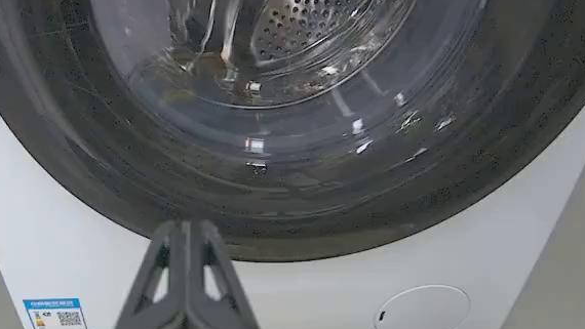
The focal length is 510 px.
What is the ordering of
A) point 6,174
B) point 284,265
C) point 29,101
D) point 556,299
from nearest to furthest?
point 29,101
point 6,174
point 284,265
point 556,299

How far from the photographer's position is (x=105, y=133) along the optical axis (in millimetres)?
405

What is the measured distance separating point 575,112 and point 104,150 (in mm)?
378

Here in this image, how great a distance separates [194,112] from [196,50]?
2.25 inches

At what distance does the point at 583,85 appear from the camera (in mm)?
423

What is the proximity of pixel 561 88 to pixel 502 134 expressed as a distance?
0.172 ft

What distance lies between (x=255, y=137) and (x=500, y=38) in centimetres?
21.7

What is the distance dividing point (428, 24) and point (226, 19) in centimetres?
17.5

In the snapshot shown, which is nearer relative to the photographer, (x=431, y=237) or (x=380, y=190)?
(x=380, y=190)

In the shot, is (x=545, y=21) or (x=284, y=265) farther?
(x=284, y=265)

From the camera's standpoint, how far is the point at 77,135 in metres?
0.394

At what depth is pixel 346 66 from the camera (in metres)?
0.485

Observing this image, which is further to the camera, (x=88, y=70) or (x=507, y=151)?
(x=507, y=151)

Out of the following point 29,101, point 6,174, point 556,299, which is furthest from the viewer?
point 556,299

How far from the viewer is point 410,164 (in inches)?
17.97

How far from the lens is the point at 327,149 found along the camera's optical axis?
47.8 centimetres

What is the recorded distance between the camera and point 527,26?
0.407 meters

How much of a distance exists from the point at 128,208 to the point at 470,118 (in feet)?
0.983

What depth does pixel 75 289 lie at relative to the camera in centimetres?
53.0

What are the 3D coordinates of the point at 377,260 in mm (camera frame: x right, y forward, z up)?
(89, 567, -107)

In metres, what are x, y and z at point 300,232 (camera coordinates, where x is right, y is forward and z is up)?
(0.005, 0.472, -0.064)

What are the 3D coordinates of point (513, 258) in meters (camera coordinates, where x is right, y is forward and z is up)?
(0.239, 0.594, -0.106)

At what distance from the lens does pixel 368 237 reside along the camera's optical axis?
1.581 feet
